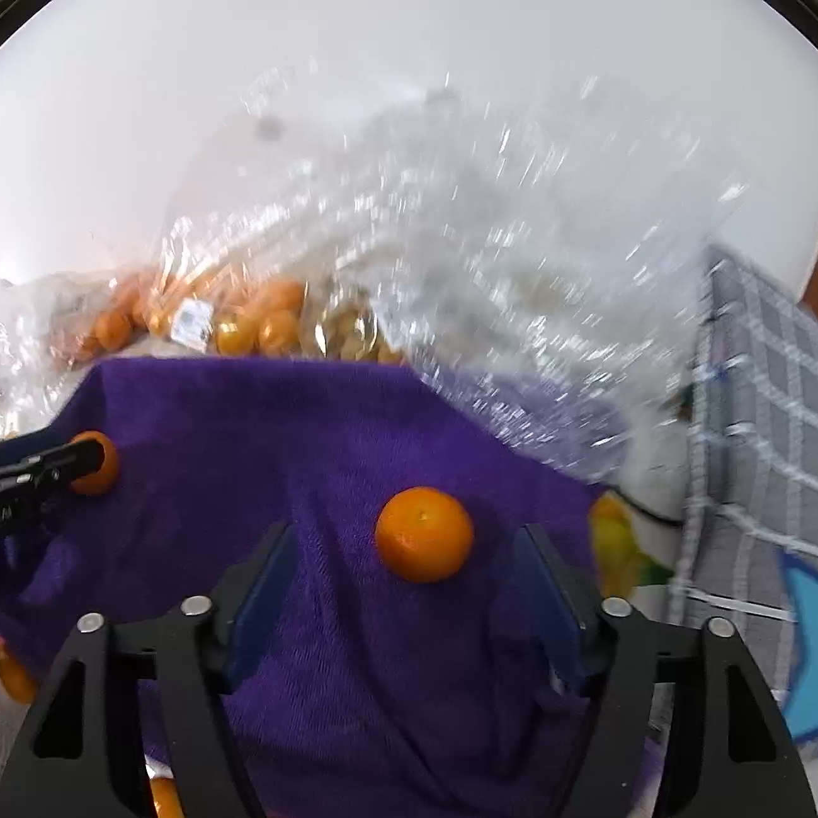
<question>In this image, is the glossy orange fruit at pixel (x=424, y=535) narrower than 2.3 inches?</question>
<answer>Yes</answer>
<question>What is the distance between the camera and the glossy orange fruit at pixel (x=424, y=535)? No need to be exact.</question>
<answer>6 inches</answer>
